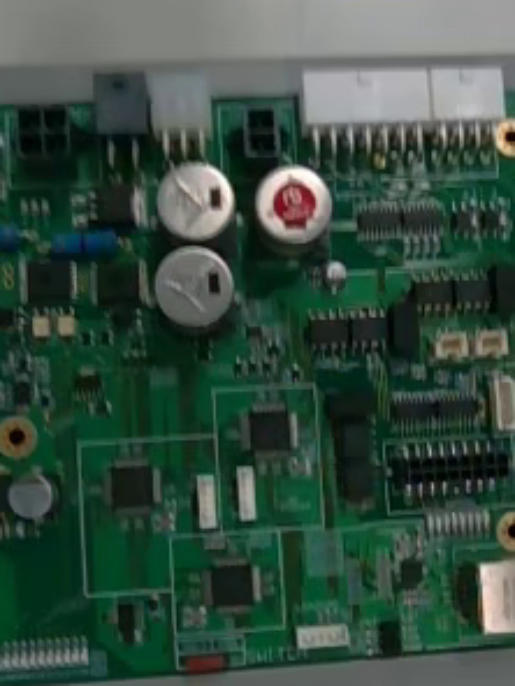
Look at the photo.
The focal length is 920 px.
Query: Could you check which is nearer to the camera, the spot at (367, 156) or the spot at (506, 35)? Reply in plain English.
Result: The spot at (367, 156) is nearer.
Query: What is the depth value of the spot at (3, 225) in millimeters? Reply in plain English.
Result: About 224 mm from the camera.
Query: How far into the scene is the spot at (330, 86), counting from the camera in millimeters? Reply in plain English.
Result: Its depth is about 224 mm.
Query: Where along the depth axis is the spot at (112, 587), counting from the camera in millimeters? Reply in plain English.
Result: The depth is 216 mm.
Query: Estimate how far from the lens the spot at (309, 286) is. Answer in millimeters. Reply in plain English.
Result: Close to 225 mm.
